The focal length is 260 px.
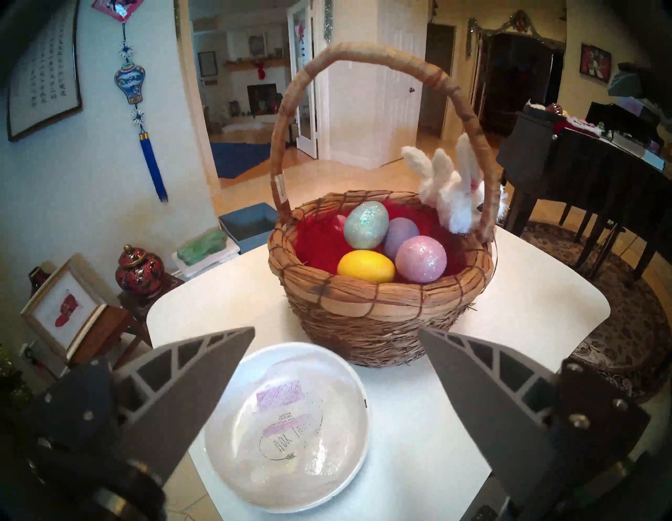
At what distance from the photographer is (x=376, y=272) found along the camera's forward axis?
22.4 cm

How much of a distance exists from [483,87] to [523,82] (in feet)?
2.19

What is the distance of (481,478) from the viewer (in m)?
0.18

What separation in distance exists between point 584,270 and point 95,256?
2.83 m

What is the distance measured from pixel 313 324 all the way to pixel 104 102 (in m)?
1.31

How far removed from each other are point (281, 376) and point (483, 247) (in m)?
0.24

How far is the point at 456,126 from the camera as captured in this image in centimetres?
420.3

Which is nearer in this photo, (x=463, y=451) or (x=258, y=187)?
(x=463, y=451)

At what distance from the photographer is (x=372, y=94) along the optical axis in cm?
272.2

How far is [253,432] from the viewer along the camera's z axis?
216 millimetres

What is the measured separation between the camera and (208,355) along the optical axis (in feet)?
0.26

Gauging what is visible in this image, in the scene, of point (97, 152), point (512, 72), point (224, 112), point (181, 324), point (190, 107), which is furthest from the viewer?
point (224, 112)

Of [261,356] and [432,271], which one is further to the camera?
[261,356]

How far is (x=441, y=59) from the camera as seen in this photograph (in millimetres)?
3726

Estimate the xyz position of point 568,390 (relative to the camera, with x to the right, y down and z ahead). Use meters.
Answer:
(0.057, 0.031, 0.050)

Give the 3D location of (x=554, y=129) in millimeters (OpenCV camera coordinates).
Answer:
(888, -537, 863)

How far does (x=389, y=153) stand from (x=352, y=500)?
12.009ft

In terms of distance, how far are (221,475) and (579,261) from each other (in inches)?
81.02

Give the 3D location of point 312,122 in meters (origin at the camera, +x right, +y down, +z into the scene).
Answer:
(-0.319, -1.911, 3.384)

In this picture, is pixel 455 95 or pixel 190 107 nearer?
pixel 455 95

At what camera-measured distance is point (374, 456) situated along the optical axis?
20.9 centimetres

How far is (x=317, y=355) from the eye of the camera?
24.1 centimetres

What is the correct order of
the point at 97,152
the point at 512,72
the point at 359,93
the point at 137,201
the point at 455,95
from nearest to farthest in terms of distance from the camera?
1. the point at 455,95
2. the point at 97,152
3. the point at 137,201
4. the point at 359,93
5. the point at 512,72
